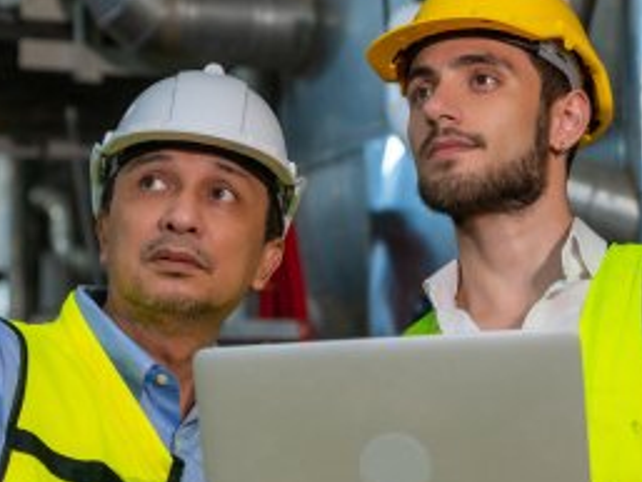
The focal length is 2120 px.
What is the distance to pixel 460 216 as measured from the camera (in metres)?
2.92

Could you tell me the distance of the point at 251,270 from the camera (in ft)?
9.97

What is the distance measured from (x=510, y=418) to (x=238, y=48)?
4.75 m

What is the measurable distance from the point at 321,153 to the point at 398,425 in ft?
15.1

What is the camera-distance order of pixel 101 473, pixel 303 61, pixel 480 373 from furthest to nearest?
pixel 303 61, pixel 101 473, pixel 480 373

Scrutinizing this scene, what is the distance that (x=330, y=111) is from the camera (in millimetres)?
6863

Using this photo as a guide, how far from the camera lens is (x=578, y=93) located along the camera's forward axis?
3.01 m

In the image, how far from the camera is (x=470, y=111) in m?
2.88

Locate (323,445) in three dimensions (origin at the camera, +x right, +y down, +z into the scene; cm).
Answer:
(0, 22, 228)

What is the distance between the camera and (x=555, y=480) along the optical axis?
7.54 feet

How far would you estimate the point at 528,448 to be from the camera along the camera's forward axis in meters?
2.28

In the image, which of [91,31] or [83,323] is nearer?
[83,323]

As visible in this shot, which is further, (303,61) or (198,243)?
(303,61)

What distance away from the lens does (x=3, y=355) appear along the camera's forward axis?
113 inches

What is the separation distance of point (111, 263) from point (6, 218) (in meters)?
8.34

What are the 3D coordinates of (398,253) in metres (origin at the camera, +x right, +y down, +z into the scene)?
(0.23, 0.04, 6.24)

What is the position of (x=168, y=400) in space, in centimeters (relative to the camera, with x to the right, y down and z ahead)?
(-21, 22, 292)

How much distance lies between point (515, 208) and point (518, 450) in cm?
69

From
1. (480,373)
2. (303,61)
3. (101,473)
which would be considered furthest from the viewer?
(303,61)

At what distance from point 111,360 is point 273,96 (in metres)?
4.64

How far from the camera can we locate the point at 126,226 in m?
2.96

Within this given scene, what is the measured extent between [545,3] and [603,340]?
507mm

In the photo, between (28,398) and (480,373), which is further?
(28,398)
